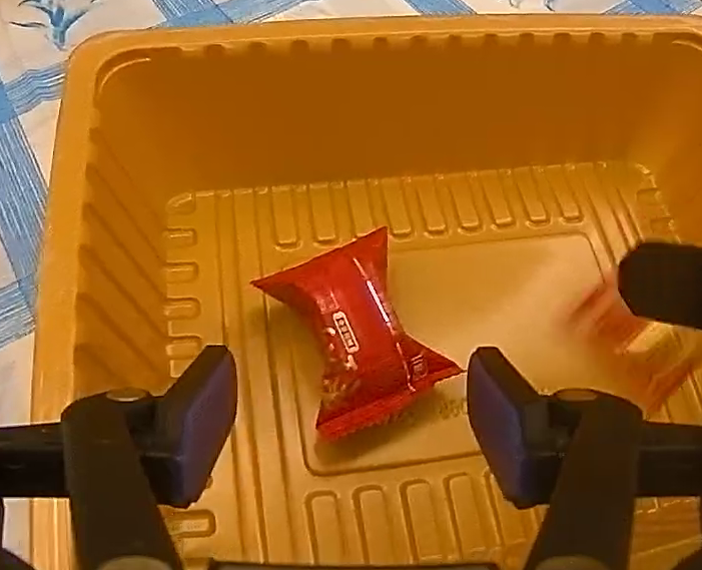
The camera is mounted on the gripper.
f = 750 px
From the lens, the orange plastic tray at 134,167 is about 26.2 centimetres away.
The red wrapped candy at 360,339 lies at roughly 23.7 centimetres from the camera.
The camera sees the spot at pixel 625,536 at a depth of 6.9 centimetres.
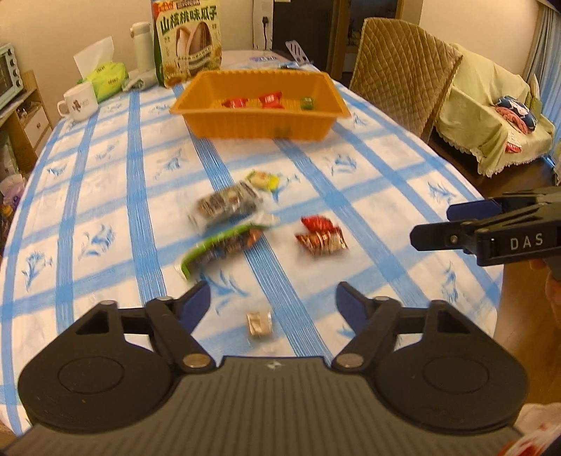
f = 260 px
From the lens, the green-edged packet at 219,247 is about 24.3 centimetres away.
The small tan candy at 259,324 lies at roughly 21.0 centimetres from the camera.
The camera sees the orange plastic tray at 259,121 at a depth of 37.1 centimetres.
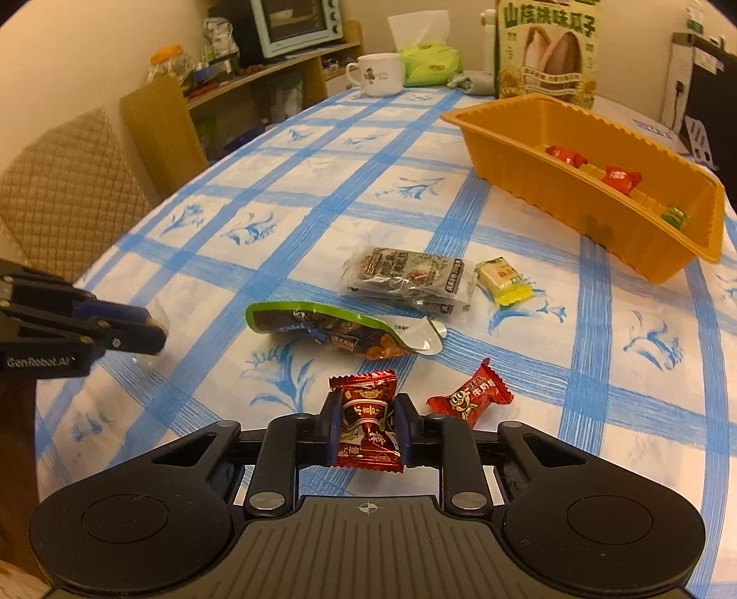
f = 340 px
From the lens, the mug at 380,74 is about 51.7 centimetres away.
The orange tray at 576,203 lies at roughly 23.2 centimetres from the camera.
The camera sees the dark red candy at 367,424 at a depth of 12.8 centimetres.
